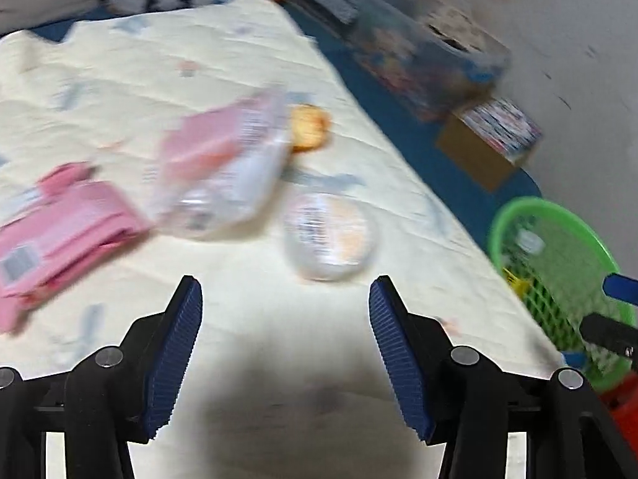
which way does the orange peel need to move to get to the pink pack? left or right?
Left
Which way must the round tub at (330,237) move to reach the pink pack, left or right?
Left
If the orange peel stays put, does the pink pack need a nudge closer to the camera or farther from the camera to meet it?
Farther
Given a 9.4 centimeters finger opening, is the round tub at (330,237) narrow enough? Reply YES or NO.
YES
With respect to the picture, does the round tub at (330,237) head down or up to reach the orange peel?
Up
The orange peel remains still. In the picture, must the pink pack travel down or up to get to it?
Up
